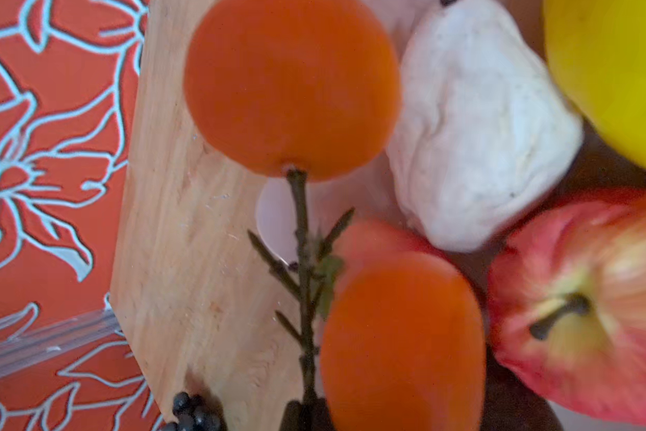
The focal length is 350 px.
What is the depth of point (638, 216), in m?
0.09
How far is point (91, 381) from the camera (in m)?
0.60
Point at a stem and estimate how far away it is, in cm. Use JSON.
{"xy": [577, 304], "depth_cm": 10.0}
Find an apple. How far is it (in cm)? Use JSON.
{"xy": [622, 330], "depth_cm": 9.1}
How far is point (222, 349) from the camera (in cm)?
38.6
